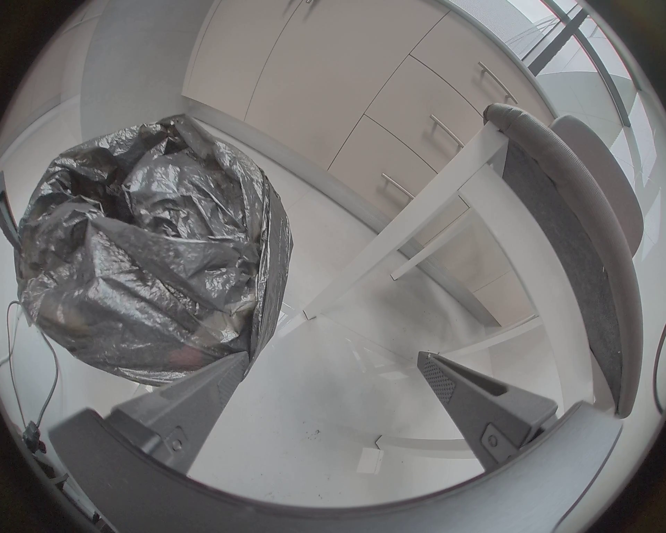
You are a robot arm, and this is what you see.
If I'm looking through this camera, how far away is pixel (359, 124) in inches?
Answer:
Approximately 17.5 inches.
Say the depth of pixel (215, 192). (in inches)
Answer:
Approximately 3.6 inches.
how far past pixel (453, 193) is pixel (480, 318), depth-wise
(in inches)
Answer:
Approximately 28.1 inches.
Need depth of pixel (331, 337) from the camera. (in inches)
Answer:
Approximately 14.9 inches.
What depth would a depth sensor at the camera report for pixel (295, 376) in inches?
Answer:
Approximately 11.6 inches.
